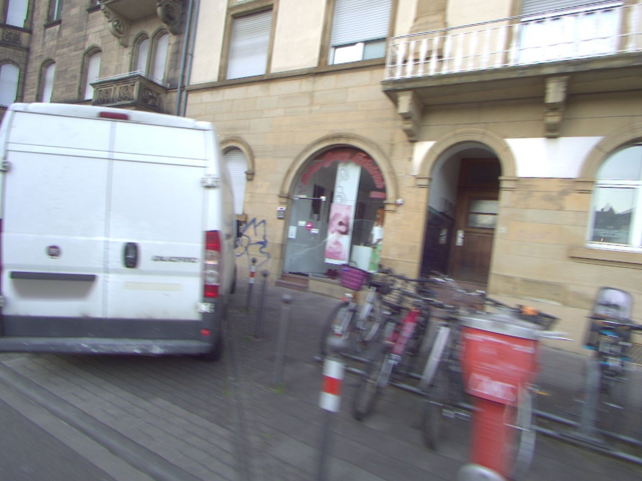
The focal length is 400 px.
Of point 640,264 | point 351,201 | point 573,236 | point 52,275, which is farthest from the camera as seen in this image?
point 351,201

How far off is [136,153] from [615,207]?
1196 cm

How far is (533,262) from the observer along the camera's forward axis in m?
7.29

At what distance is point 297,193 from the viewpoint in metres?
10.5

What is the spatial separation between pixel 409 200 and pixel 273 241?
3643mm

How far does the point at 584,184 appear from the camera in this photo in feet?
22.9

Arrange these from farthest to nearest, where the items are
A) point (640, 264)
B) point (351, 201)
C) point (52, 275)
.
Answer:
point (351, 201)
point (640, 264)
point (52, 275)

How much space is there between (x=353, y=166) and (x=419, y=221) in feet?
7.50

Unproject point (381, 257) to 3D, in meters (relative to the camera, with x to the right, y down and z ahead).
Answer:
(1.32, 0.37, 8.75)

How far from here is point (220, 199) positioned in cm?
359

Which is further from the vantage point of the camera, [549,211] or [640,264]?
[549,211]

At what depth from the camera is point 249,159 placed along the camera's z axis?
10891 millimetres

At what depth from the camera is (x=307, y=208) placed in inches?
441

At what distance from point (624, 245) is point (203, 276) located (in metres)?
8.85

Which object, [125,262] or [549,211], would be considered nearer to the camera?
[125,262]

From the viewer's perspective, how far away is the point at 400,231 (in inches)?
338

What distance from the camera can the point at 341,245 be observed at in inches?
381

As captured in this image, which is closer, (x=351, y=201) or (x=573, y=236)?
(x=573, y=236)

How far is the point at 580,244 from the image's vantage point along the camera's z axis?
6.97 meters

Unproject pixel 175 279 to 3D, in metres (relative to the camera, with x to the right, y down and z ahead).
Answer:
(-1.33, 0.35, 3.58)

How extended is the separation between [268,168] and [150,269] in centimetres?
730

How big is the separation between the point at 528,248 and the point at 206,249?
610cm

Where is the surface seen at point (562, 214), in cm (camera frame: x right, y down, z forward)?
(424, -44, 712)
